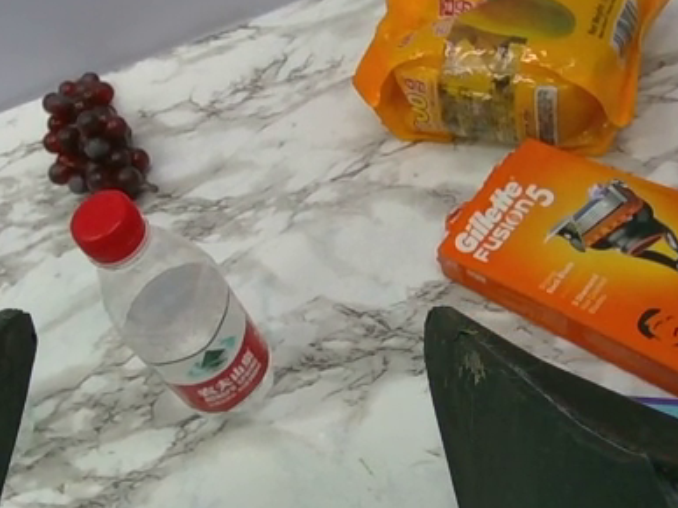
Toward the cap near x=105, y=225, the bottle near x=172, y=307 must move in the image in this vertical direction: up.
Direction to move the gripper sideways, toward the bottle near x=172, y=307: left.
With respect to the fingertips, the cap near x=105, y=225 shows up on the left side of the frame.
